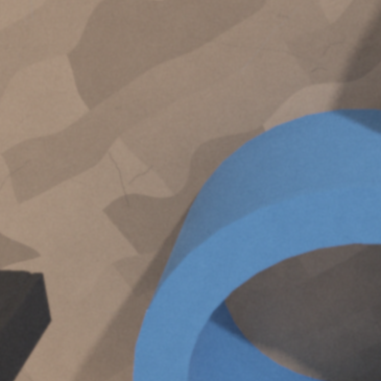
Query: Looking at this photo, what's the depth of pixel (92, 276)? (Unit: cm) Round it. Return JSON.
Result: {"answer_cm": 19}
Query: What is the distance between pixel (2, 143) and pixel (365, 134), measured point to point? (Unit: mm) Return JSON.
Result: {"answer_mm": 97}
